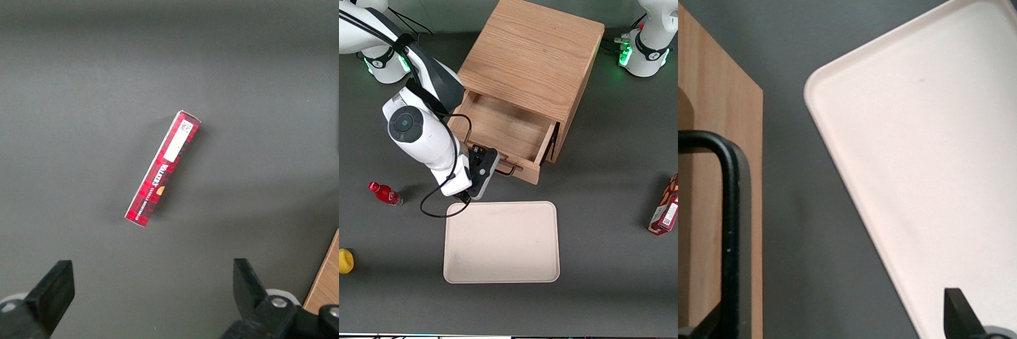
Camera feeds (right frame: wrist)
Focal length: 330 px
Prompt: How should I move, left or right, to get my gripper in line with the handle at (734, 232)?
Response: Hmm, left.

